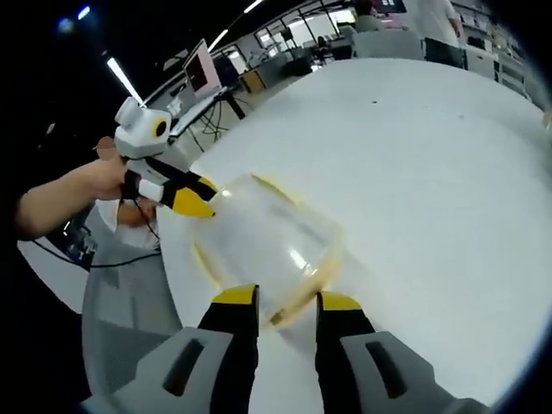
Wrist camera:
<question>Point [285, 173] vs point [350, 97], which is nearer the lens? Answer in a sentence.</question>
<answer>Of point [285, 173] and point [350, 97], the lower depth value goes to point [285, 173].</answer>
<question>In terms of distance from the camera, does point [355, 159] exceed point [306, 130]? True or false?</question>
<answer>False</answer>
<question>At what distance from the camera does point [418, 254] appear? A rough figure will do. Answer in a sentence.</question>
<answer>The distance between the lens and point [418, 254] is 15 centimeters.</answer>
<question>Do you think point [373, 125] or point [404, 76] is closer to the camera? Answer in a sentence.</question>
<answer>Looking at point [373, 125] and point [404, 76], what sits nearer the lens is point [373, 125].</answer>
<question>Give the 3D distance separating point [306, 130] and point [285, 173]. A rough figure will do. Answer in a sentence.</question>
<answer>A straight line from point [306, 130] to point [285, 173] would be 14 centimeters long.</answer>
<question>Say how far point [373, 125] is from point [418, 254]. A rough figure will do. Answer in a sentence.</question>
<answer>The vector from point [373, 125] to point [418, 254] has a length of 26 centimeters.</answer>
